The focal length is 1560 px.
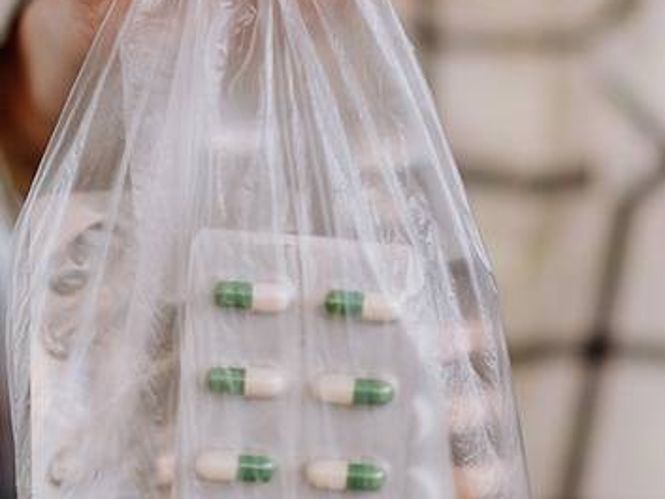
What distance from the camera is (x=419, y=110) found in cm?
38

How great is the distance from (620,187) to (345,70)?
54cm

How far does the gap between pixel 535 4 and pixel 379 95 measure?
0.56m

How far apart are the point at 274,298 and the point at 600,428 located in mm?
563

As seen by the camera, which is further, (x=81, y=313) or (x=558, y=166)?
(x=558, y=166)

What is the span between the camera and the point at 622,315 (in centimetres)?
89

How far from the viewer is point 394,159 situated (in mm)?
384

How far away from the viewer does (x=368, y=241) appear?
0.36 m

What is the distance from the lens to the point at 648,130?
91 centimetres

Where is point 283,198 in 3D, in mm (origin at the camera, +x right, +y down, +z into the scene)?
(-11, -12, 376)

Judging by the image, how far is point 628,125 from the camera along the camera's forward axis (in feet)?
2.98

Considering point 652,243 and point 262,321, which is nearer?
point 262,321

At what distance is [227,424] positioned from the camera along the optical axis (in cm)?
35

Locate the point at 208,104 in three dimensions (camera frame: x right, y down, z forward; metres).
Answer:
(-0.03, -0.03, 0.37)

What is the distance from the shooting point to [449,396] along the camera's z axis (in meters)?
0.36

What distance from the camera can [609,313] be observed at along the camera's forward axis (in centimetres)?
88

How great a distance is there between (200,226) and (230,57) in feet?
0.15

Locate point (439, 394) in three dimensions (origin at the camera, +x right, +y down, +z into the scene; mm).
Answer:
(24, 33, 351)

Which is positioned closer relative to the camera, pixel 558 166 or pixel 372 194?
pixel 372 194

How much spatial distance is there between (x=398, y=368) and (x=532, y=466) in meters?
0.54

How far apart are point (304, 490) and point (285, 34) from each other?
110mm
